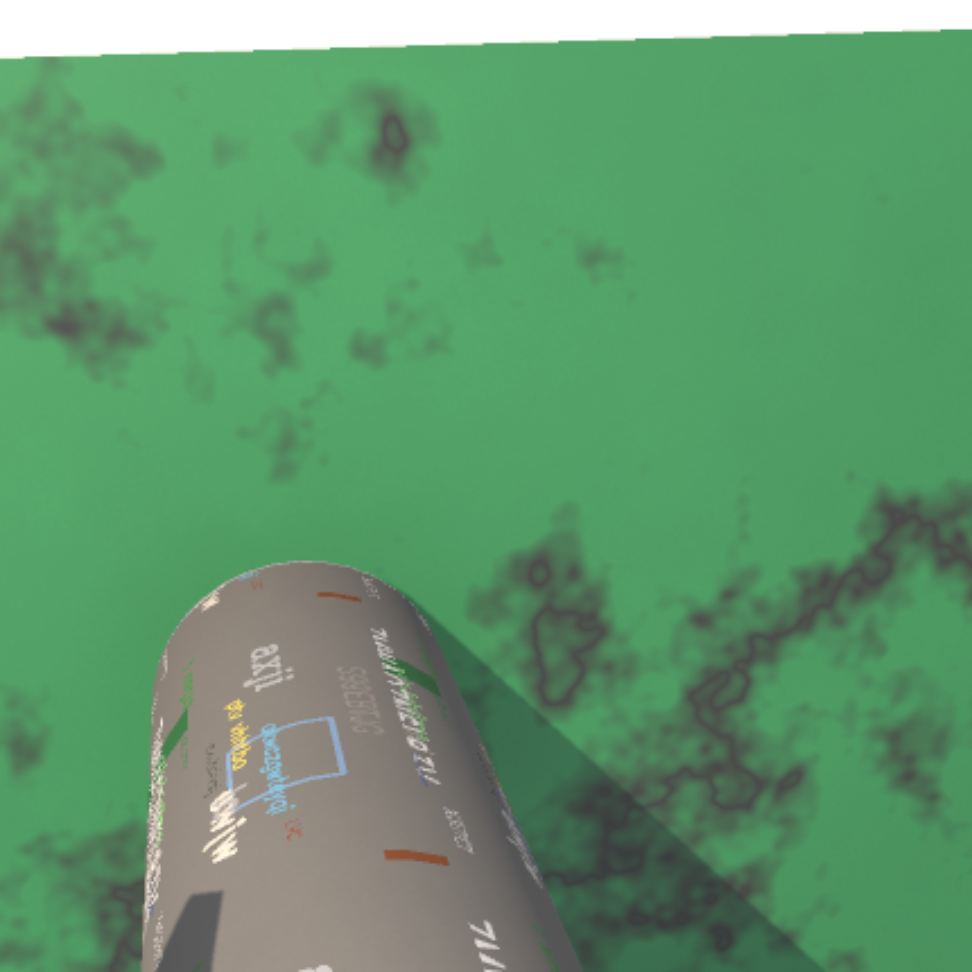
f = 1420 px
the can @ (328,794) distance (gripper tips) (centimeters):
7
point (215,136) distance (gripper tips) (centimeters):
15
